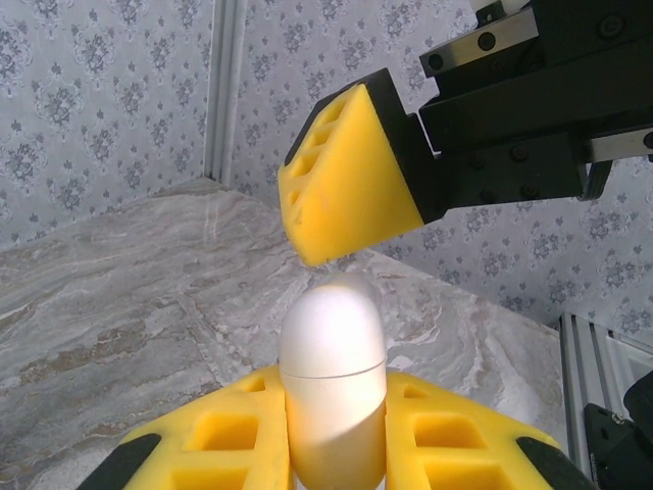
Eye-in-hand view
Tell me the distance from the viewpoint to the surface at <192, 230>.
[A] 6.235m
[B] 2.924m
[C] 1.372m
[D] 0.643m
D
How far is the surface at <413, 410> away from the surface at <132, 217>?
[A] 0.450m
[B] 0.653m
B
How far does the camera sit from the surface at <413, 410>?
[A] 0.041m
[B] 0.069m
B
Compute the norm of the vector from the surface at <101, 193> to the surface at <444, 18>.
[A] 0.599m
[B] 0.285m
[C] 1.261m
A
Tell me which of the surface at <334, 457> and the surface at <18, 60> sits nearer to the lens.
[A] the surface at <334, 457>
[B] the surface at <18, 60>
A
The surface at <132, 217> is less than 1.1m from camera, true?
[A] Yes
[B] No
A
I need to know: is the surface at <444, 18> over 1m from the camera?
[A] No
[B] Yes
A
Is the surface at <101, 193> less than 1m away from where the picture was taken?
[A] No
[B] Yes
B
